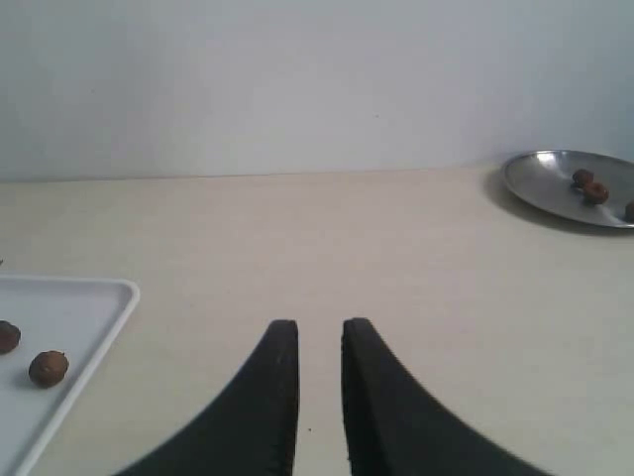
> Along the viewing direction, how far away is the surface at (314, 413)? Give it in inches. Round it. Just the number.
13
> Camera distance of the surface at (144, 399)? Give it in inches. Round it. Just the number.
14
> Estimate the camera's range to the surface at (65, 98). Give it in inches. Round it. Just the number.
25
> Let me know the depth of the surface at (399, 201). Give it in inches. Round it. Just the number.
24
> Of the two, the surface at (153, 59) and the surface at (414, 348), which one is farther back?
surface at (153, 59)
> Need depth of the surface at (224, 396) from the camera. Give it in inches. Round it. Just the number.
3
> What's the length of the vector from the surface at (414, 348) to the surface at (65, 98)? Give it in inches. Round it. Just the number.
21
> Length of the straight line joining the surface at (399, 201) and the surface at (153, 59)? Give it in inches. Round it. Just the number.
14
